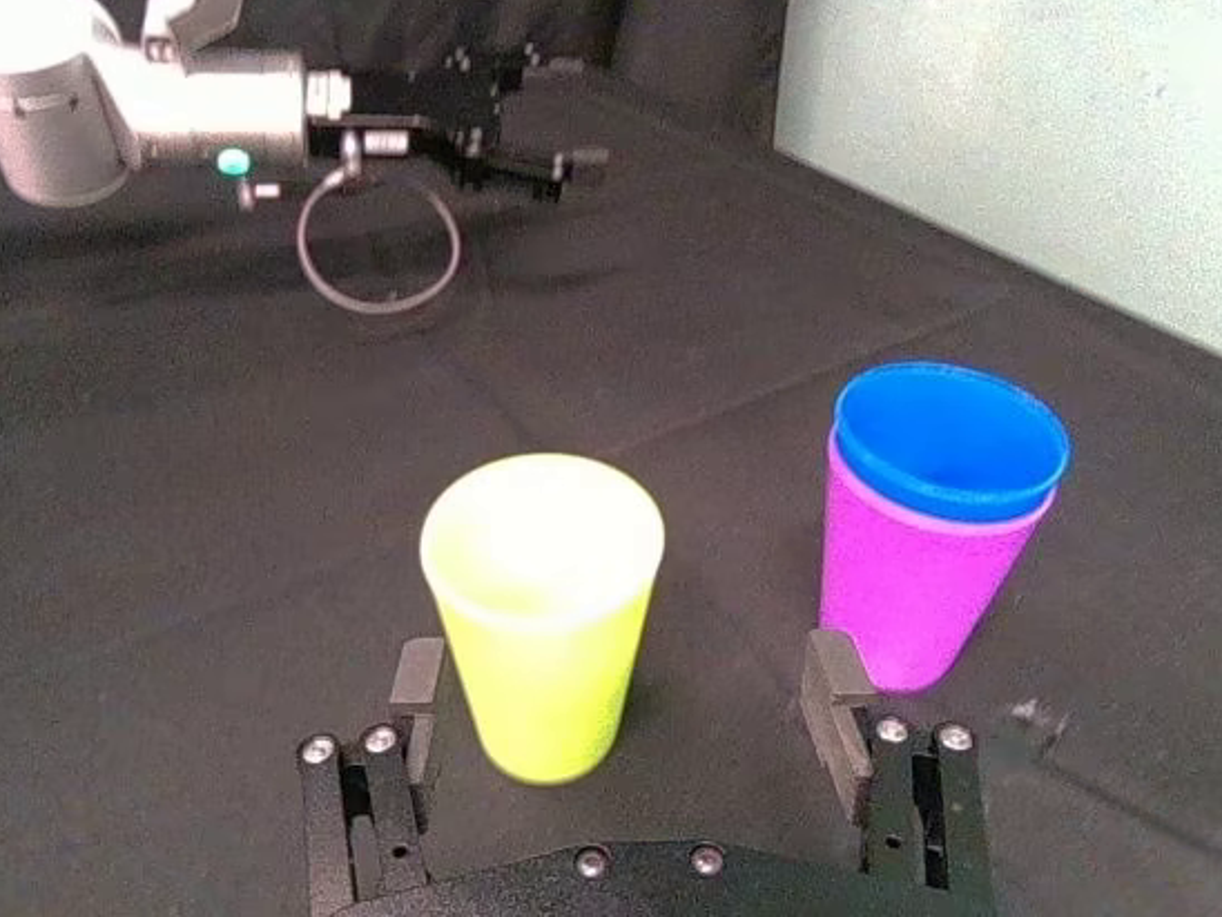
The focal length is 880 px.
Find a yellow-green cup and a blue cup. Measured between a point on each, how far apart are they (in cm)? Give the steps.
Yellow-green cup: at (545, 543), depth ≈ 26.4 cm
Blue cup: at (946, 438), depth ≈ 28.7 cm
Gap across the image ≈ 13.4 cm
Depth gap = 28.7 - 26.4 = 2.3 cm
Distance = √(gap across the image² + depth gap²) = √(13.4² + 2.3²) = 13.6 cm
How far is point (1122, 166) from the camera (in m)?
0.729
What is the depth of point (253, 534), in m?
0.347
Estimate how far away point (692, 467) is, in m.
0.381
